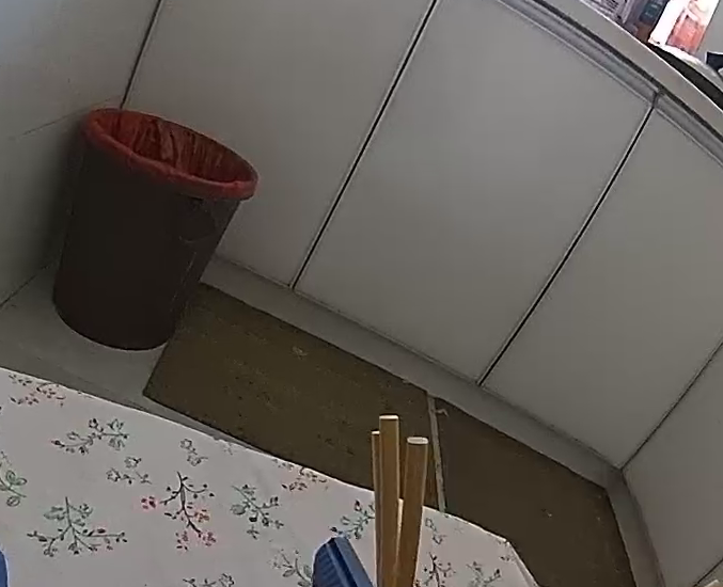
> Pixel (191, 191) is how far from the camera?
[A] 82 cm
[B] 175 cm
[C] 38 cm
A
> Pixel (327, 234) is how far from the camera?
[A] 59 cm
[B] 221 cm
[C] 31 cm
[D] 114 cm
D
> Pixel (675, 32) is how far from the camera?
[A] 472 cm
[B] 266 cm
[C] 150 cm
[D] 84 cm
C
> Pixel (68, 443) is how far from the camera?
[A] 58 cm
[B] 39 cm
B
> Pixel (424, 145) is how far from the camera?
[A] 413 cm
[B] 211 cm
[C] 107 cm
C
